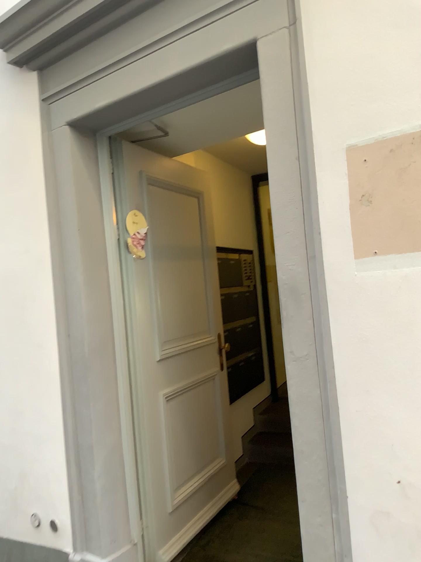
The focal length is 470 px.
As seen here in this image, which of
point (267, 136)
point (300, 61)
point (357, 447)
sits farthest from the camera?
point (267, 136)

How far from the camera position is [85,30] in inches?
82.0

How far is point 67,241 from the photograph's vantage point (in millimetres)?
2279

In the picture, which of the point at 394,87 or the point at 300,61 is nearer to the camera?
the point at 394,87

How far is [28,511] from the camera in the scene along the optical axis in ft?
8.18

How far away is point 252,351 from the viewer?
428 centimetres

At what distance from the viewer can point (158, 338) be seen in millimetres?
2637

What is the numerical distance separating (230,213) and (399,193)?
3.03 metres

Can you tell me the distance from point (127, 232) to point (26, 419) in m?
1.12

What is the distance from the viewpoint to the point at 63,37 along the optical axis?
2145 millimetres

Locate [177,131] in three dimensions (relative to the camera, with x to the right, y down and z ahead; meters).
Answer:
(-0.18, -0.81, 2.66)

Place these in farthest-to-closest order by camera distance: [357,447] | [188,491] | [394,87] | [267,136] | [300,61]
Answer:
[188,491]
[267,136]
[300,61]
[357,447]
[394,87]

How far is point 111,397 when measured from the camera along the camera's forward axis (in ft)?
7.62

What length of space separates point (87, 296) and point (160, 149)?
3.51 feet

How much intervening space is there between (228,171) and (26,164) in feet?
7.41

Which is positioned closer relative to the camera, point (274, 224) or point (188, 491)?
point (274, 224)

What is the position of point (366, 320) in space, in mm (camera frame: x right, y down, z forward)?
(471, 137, 1406)

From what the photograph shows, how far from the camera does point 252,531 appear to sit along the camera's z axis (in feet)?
9.17

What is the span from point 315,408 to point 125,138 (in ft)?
5.78

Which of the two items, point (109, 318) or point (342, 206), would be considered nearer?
point (342, 206)

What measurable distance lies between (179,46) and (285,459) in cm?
319

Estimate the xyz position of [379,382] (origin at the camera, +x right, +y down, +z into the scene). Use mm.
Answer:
(504, 318, 1388)

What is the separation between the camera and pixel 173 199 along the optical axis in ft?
9.66
